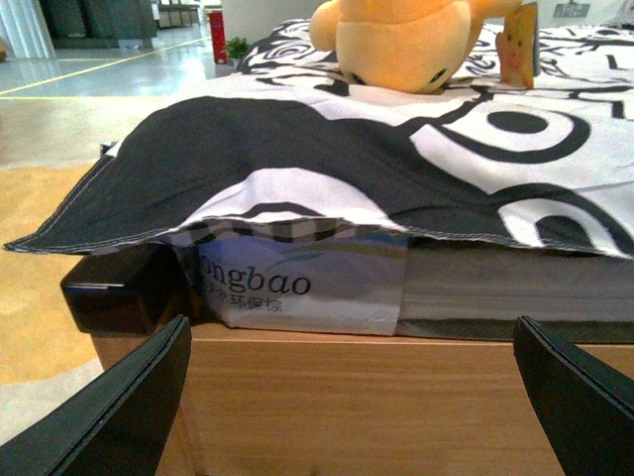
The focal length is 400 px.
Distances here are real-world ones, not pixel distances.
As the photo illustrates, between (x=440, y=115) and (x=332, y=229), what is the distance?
0.108m

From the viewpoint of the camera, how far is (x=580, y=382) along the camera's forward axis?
0.078m

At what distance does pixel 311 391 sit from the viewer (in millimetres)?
265

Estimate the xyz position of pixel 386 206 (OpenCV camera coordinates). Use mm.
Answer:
(32, -16, 182)

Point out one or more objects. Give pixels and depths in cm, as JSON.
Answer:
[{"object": "table", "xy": [396, 396], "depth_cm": 26.5}, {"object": "plush toy", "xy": [402, 39], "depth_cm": 26.3}, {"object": "quilt", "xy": [296, 138], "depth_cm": 20.9}]

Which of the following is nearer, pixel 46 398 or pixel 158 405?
pixel 158 405

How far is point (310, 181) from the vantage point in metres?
0.188

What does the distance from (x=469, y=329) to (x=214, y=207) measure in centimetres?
16.7

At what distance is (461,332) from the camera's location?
241mm

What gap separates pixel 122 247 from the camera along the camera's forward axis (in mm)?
175

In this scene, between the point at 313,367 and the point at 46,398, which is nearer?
the point at 313,367

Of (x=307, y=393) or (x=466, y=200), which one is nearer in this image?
(x=466, y=200)

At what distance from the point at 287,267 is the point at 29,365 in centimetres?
87.3

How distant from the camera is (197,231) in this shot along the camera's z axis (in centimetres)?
17.8

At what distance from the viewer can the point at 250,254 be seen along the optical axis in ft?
0.680

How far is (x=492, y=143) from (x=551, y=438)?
0.159 m

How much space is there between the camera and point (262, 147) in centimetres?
20.5

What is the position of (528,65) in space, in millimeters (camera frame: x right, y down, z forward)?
(177, -148, 327)
